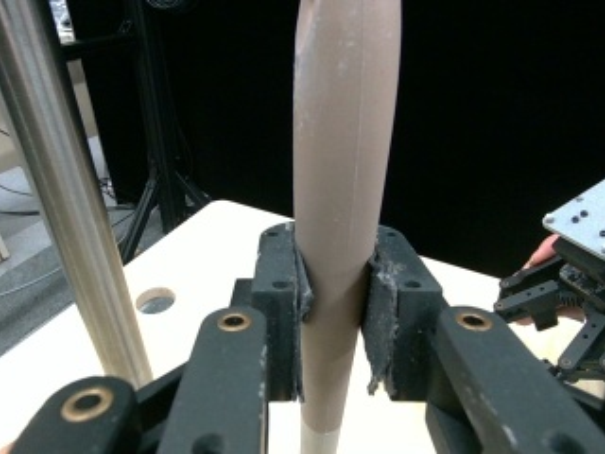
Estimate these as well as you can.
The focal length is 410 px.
**Which is farther away in this picture, the spot at pixel (339, 188) or pixel (114, 192)?**
pixel (114, 192)

**Any idea how far pixel (524, 104) is from pixel (40, 243)? (in millimetres) Just the number.**
1704

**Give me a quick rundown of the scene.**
A black gripper with worn, peeling pads is closed on a long, smooth beige-pink object held upright. Behind it is a pale tabletop with a round hole and a black backdrop. Another black mechanism with a perforated light plate is at the right edge, with part of a hand beside it.

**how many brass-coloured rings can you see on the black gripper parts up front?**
There are three brass-coloured rings.

**How far is the spot at pixel (339, 188) located from pixel (237, 275)? (in millimetres) Just the number.**
481

**So how far away from us is pixel (524, 104) in this picture? (in millimetres) Just the number.**
957

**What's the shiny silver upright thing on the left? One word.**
Pole

